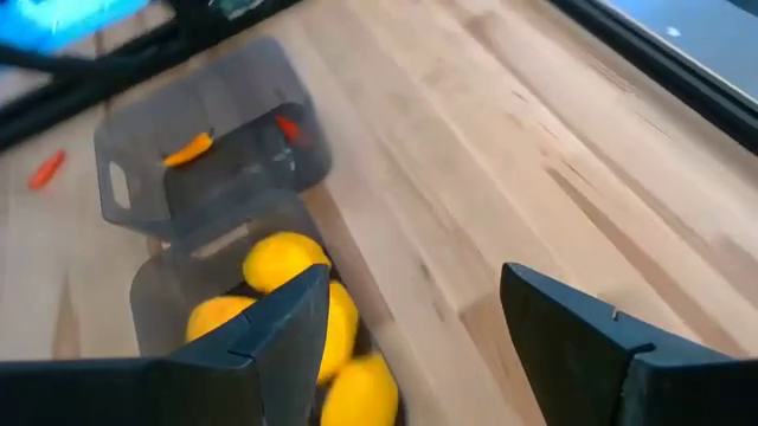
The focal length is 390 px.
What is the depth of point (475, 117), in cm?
38.2
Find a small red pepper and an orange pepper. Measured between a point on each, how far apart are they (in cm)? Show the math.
Small red pepper: pixel (43, 175), depth ≈ 46.1 cm
Orange pepper: pixel (193, 149), depth ≈ 41.6 cm
Offset across the image ≈ 20.8 cm
Depth offset = 46.1 - 41.6 = 4.5 cm
Distance = sqrt(offset across the image^2 + depth offset^2) = sqrt(20.8^2 + 4.5^2) = 21.3 cm
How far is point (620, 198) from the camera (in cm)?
31.5
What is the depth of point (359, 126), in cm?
40.6
